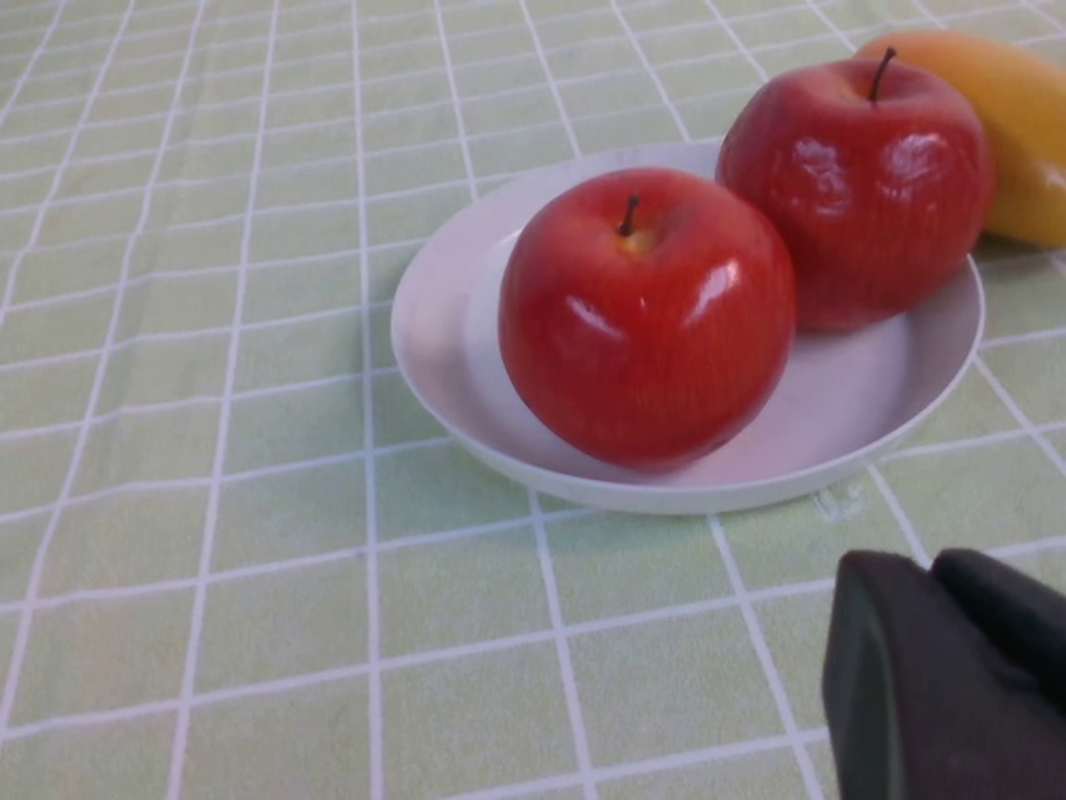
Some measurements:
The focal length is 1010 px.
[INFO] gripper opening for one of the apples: 7.8 centimeters
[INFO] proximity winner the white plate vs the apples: the apples
